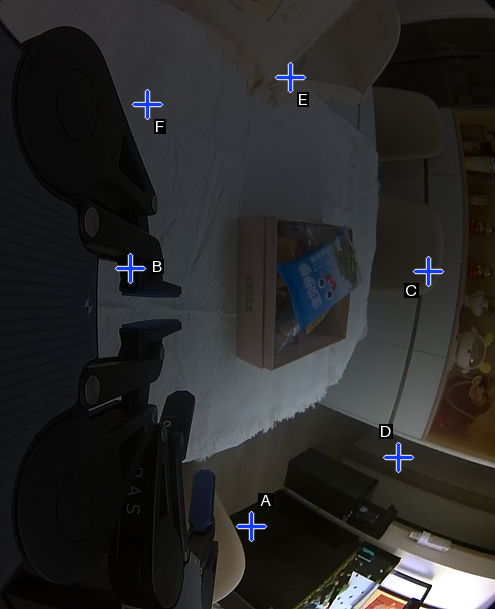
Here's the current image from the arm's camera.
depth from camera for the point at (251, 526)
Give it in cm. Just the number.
169.0
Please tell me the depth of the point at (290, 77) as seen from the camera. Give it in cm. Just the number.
35.7
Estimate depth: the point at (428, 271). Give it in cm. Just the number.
88.5
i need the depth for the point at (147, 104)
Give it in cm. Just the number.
25.5
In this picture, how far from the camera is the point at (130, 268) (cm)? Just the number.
9.2
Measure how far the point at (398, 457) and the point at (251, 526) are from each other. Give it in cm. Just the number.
174.8
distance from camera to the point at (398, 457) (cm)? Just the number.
240.3
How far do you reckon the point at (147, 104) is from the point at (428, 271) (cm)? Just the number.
101.5
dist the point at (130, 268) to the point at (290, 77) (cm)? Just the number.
46.5
